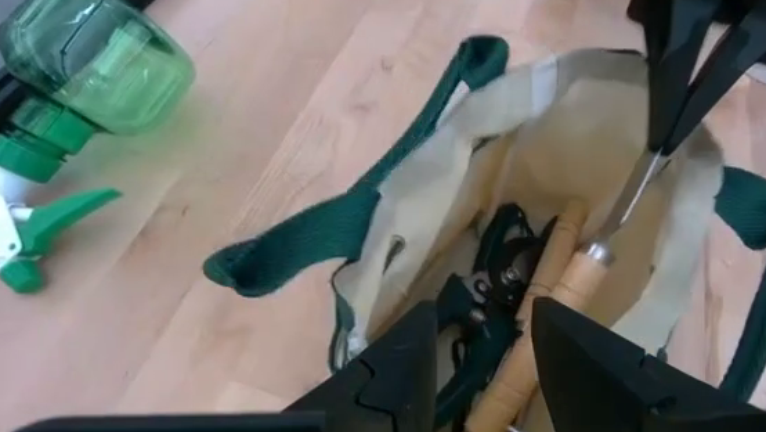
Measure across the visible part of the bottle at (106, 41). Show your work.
Physical size ≈ 6.8 cm
Endpoints: (62, 104), (131, 7)
Size in pixels = √((131 - 62)² + (104 - 7)²) = 119 px
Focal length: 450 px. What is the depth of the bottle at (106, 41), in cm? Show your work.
Depth = focal length × physical size / size in pixels = 450 × 6.8 / 119 = 25.7 cm
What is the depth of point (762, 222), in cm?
18.5
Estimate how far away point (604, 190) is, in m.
0.261
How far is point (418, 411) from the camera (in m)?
0.075
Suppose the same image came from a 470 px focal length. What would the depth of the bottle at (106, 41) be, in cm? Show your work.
Depth = focal length × physical size / size in pixels = 470 × 6.8 / 119 = 26.9 cm
